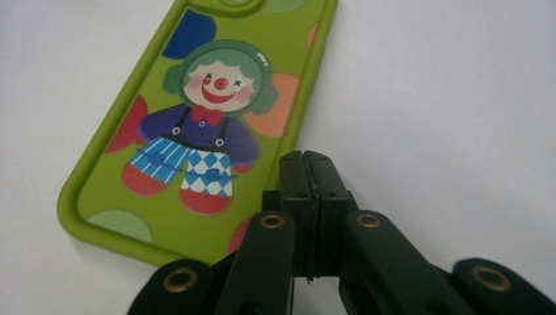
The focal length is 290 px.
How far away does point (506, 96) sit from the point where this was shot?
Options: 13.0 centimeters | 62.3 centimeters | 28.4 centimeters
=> 13.0 centimeters
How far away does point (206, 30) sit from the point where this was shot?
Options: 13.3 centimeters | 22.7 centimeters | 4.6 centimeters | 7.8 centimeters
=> 13.3 centimeters
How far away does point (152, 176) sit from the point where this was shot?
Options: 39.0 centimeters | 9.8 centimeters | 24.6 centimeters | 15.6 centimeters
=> 9.8 centimeters
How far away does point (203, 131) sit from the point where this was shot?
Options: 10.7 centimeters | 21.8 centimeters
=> 10.7 centimeters
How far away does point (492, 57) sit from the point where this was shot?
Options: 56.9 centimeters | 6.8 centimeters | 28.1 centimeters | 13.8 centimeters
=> 13.8 centimeters
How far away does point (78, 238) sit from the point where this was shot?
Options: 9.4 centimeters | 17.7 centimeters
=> 9.4 centimeters
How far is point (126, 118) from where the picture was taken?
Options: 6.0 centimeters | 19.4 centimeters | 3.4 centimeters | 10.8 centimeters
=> 10.8 centimeters
